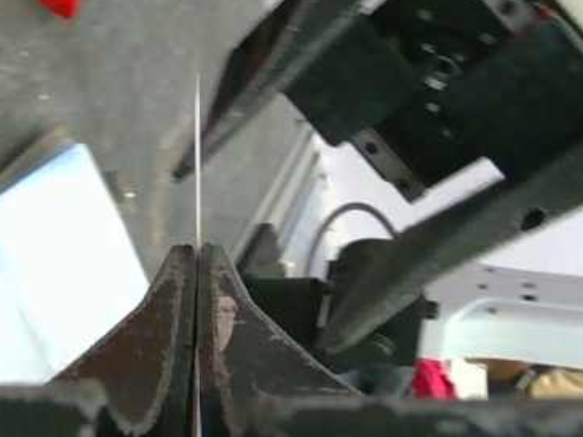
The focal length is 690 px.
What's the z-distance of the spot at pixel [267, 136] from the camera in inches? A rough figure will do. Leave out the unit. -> 26
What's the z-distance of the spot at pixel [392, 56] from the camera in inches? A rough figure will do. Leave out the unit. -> 10
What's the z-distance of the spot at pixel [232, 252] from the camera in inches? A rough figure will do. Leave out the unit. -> 22
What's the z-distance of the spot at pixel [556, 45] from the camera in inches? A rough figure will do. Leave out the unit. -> 9
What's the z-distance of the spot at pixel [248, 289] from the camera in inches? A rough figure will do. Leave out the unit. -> 21
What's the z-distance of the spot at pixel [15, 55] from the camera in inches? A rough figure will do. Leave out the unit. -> 13
